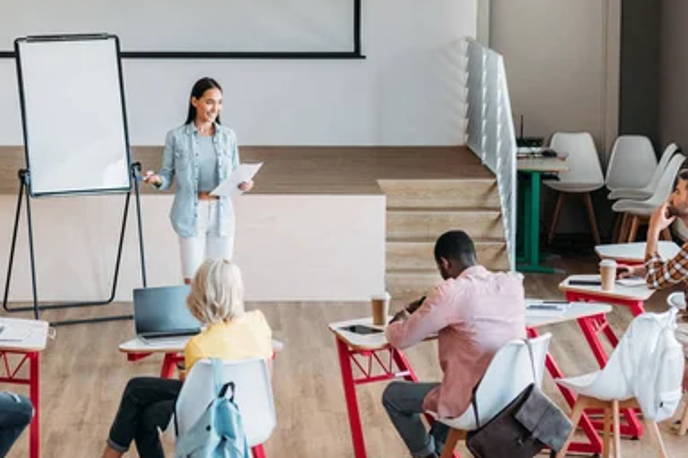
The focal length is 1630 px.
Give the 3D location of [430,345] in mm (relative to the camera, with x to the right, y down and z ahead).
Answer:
(471, 638, 8936)

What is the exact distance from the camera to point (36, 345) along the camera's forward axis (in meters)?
6.19

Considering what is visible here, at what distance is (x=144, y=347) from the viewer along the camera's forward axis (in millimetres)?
6146

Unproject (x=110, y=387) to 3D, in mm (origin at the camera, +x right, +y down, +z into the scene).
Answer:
(-1154, 781, 8056)

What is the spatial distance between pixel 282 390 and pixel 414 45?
4.67 meters

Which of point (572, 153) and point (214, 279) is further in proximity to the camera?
point (572, 153)

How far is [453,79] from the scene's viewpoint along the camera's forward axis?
12178 millimetres

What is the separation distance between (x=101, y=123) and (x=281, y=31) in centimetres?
292

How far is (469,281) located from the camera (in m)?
5.98

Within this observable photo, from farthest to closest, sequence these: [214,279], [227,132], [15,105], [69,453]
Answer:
[15,105]
[227,132]
[69,453]
[214,279]

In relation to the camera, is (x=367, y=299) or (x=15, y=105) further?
(x=15, y=105)

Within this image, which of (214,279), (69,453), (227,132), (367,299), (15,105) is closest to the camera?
(214,279)

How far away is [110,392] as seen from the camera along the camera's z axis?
7.96 m

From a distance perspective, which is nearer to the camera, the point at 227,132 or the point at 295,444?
the point at 295,444

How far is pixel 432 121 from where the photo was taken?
12252 millimetres

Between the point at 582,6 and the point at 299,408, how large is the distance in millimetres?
5729

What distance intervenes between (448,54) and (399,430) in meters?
6.12

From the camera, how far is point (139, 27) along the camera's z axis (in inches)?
467

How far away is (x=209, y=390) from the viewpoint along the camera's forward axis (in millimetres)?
5619

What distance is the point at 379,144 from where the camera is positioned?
1223cm

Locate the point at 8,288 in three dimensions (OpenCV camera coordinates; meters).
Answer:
(-2.03, 0.36, 9.82)

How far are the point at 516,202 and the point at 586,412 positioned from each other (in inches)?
139

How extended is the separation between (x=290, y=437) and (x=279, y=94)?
205 inches
